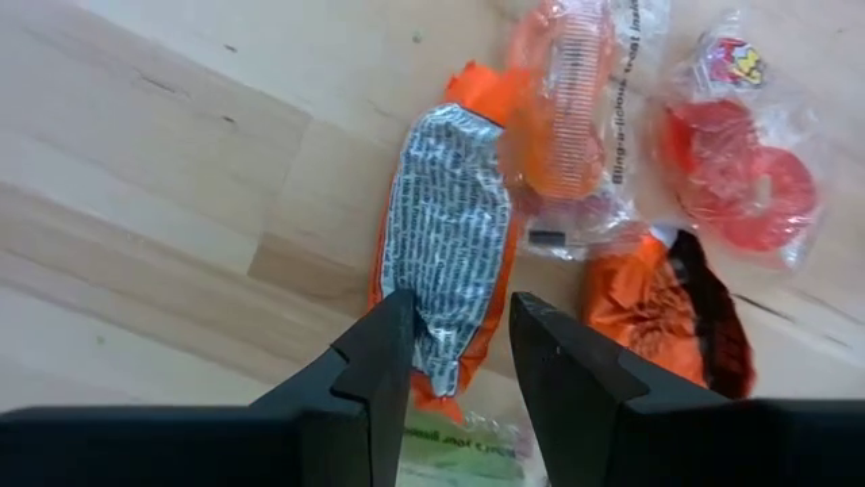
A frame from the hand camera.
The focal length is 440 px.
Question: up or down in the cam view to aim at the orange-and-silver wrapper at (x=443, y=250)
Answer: Up

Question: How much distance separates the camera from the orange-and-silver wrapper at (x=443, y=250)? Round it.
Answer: 9 cm

